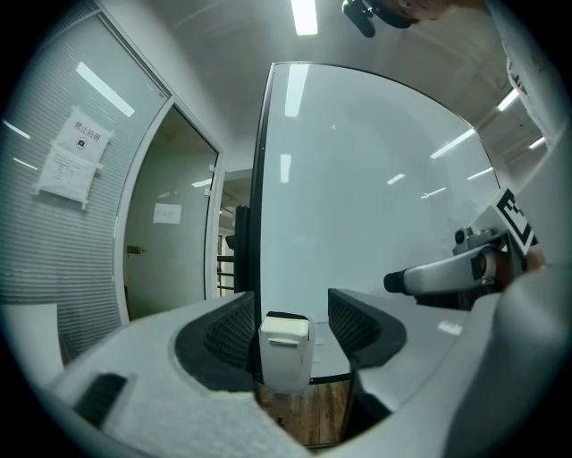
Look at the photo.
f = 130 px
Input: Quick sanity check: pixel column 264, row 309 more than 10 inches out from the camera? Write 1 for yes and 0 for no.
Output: 0
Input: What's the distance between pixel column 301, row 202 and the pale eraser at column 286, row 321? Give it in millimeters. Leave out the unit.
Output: 170
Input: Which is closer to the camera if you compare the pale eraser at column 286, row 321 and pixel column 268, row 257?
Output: pale eraser at column 286, row 321
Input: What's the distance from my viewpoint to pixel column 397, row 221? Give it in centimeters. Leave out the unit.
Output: 20.7
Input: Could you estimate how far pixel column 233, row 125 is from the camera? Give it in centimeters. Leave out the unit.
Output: 157.4
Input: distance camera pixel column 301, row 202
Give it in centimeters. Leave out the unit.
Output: 21.6
